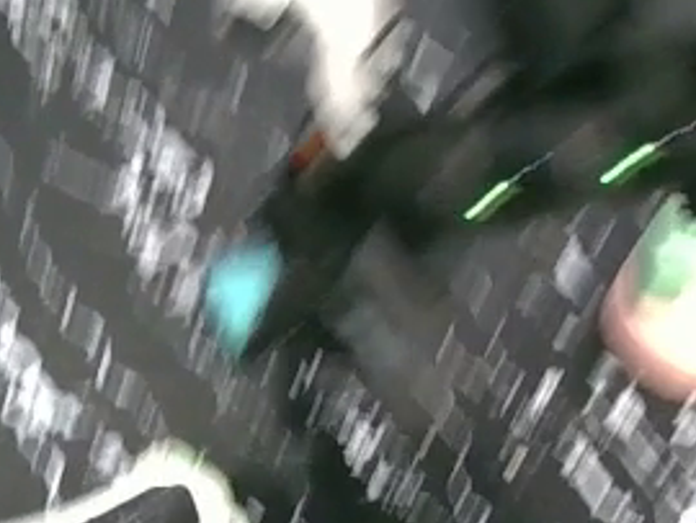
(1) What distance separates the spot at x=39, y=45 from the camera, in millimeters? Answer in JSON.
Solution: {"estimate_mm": 689}
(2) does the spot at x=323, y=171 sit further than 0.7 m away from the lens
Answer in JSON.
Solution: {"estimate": false}
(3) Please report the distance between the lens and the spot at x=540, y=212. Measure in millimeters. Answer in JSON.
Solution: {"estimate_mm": 376}
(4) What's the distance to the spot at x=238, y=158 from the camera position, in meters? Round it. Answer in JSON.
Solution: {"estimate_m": 0.65}
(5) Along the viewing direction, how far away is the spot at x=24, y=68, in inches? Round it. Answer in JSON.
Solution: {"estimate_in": 26}
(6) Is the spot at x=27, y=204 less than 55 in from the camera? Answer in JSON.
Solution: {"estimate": true}
